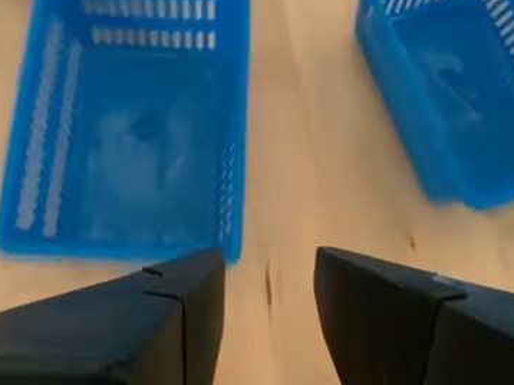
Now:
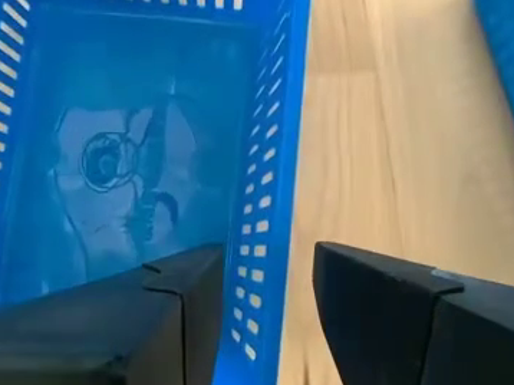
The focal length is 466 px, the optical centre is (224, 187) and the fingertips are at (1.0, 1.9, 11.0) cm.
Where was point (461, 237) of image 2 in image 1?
[362, 187]
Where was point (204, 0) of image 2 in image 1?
[190, 44]
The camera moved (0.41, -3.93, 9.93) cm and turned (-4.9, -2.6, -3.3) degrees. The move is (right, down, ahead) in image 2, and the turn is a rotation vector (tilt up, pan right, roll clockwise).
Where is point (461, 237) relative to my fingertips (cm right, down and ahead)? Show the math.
Match in image 1: (362, 187)
Lens distortion: small
With the camera's turn undone = (362, 187) rotated by (4.9, 2.6, 3.3) degrees = (387, 155)
Disparity in y = 155 - 237 = -82 px
Pixels from centre = 155 - 187 = -32 px
Depth = (focal length · move down - pixels from centre · move ahead) / disparity = (466 · (-3.93) - (-32) · 9.93) / (-82) = (-1831.38 - (-317.76)) / (-82) = -1513.62 / (-82) = 18.5 cm
Right of the camera = (x - centre x) · depth / focal length = (461 - 224) · 18.5 / 466 = 9.4 cm
Down from the camera = (y - centre y) · depth / focal length = (237 - 187) · 18.5 / 466 = 2.0 cm
From the fingertips = (right, down, depth) - fingertips = (9.4, 2.0, 18.5) - (1.0, 1.9, 11.0) = (8.4, 0.1, 7.5) cm
Between the fingers? no
